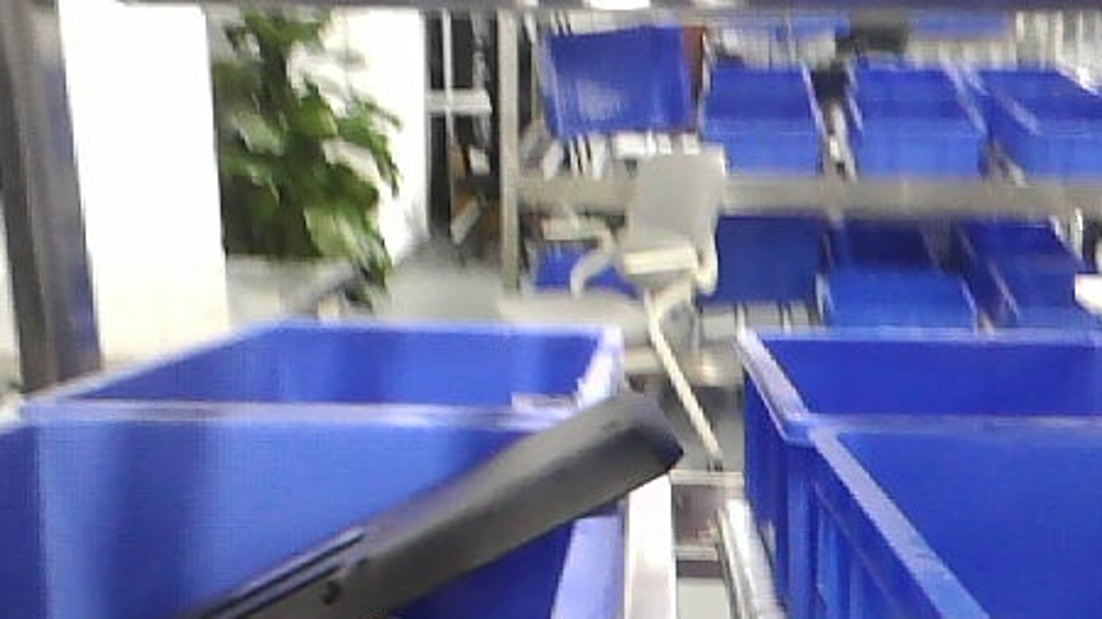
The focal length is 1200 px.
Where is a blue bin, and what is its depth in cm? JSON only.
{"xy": [454, 373], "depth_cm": 104.4}
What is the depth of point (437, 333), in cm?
105.2
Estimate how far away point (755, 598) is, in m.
0.915
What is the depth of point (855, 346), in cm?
107.1
